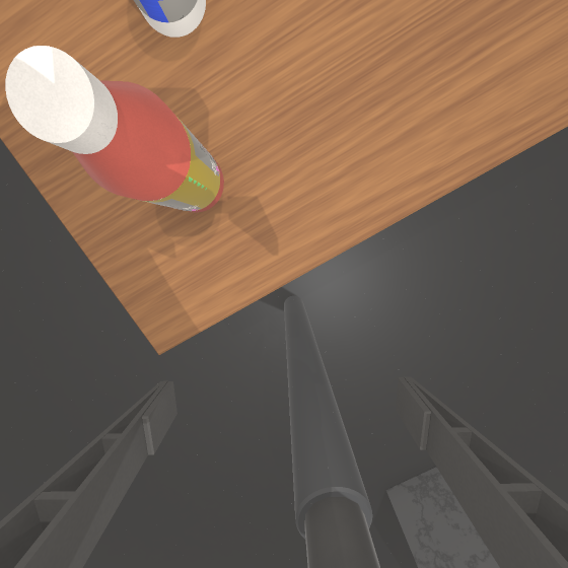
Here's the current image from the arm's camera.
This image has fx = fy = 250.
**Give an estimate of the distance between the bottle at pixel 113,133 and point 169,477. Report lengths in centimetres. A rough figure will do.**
Approx. 172 cm

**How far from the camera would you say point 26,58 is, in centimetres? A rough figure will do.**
Approx. 9 cm

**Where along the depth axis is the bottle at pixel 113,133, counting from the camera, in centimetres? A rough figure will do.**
Approx. 10 cm

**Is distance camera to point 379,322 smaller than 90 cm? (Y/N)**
N

